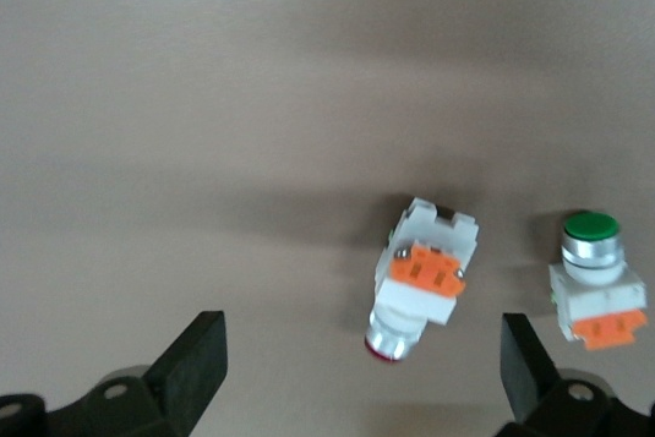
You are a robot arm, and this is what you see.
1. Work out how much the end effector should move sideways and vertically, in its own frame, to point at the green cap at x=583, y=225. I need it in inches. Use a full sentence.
The sideways and vertical offset from the gripper's axis to the green cap at x=583, y=225 is 4.1 inches to the right and 1.0 inches up.
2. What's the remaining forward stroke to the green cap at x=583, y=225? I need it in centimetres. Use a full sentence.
Moving straight along its axis, the tool tip reaches the level of the green cap at x=583, y=225 after 7.0 centimetres.
